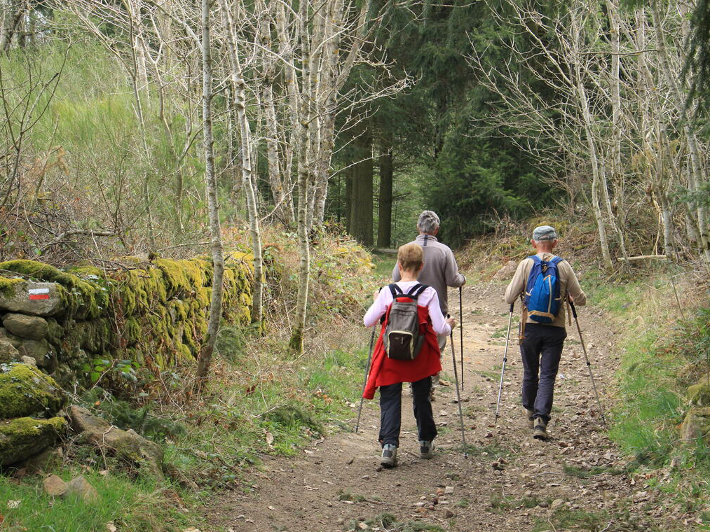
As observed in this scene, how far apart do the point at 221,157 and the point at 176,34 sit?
2.50 metres

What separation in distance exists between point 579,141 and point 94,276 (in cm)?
1293

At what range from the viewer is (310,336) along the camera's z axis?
10212 millimetres

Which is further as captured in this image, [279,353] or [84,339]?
[279,353]

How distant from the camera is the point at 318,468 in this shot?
6012mm

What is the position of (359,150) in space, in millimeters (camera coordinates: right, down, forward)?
(142, -3885, 22672)

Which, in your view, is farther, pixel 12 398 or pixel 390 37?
pixel 390 37

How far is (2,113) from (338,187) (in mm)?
21357

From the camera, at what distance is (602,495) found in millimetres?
5309

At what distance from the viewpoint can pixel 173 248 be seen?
26.7ft

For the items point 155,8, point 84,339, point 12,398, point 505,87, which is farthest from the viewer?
point 505,87

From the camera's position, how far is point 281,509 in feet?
16.3

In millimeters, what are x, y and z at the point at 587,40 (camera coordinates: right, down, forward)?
(5998, -5826, 17334)

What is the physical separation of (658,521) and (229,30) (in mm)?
6189

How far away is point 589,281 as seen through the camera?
645 inches

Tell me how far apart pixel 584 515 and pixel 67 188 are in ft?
19.6

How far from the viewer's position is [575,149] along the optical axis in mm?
16226

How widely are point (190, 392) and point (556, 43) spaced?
17.1 metres

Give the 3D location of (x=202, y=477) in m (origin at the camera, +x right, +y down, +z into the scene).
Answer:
(-1.14, 1.57, 5.01)

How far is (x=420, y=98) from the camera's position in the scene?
920 inches

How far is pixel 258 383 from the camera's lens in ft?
24.0

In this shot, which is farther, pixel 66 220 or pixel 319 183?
pixel 319 183

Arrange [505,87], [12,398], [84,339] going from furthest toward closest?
[505,87] > [84,339] > [12,398]
